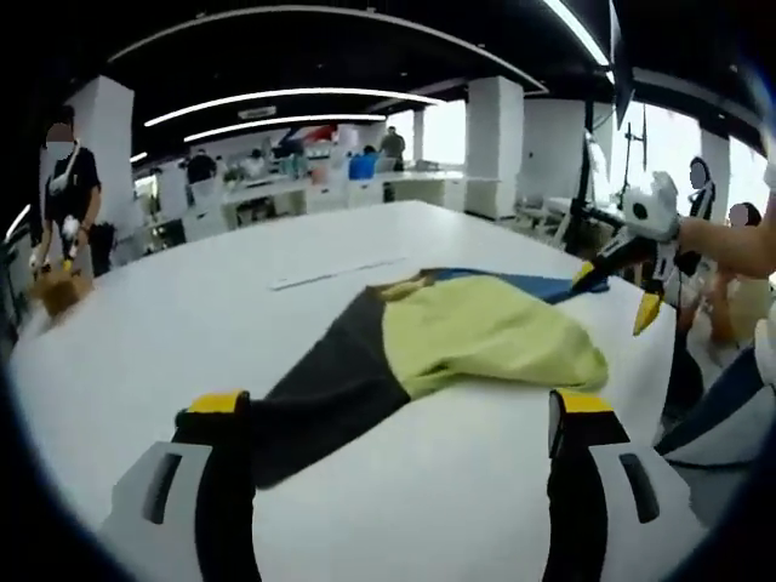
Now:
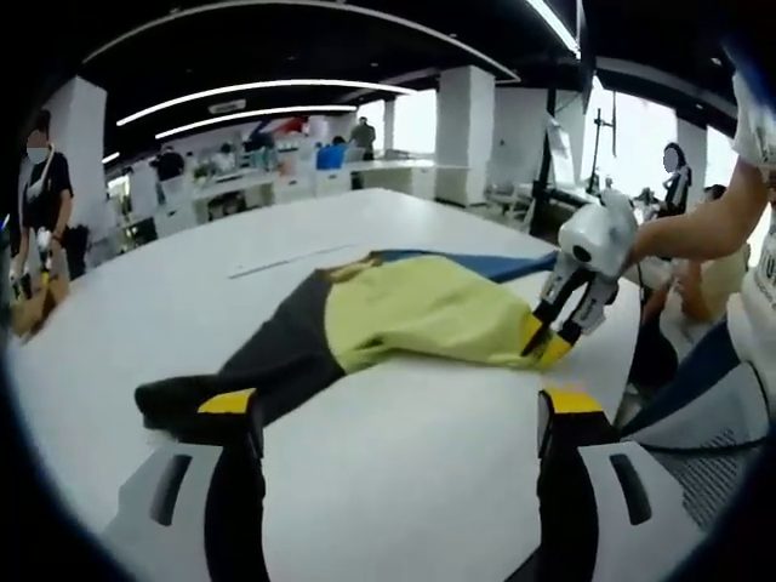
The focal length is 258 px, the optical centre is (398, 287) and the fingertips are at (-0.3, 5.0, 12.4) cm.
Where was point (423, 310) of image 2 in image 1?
[484, 333]
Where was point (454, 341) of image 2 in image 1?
[516, 365]
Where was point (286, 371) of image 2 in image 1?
[348, 396]
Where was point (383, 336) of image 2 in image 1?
[448, 361]
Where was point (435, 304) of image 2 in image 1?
[496, 328]
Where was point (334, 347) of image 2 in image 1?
[397, 371]
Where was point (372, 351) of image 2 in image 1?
[438, 376]
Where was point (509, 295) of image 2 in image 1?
[564, 317]
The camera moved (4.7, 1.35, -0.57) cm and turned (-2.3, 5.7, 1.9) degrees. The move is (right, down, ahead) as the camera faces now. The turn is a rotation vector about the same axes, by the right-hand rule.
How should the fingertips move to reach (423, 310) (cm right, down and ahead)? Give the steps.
Match in image 1: (484, 333)
Lens distortion: too large to triangulate
Estimated depth ≈ 33.1 cm
Right of the camera = (x − centre x) × depth / focal length = (423 − 398) × 33.1 / 258 = 3.2 cm
Down from the camera = (y − centre y) × depth / focal length = (310 − 287) × 33.1 / 258 = 3.0 cm
Offset = (right, down, depth) − fingertips = (3.2, 3.0, 33.1) − (-0.3, 5.0, 12.4) = (3.5, -2.0, 20.7) cm
Would closing now pinch that exact spot? no
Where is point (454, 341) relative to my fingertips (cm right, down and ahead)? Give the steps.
Match in image 1: (516, 365)
Lens distortion: too large to triangulate
Estimated depth ≈ 27.6 cm
Right of the camera ≈ 6.2 cm
Down from the camera ≈ 6.0 cm
Offset = (right, down, depth) − fingertips = (6.2, 6.0, 27.6) − (-0.3, 5.0, 12.4) = (6.5, 1.0, 15.2) cm
Would closing now pinch that exact spot? no
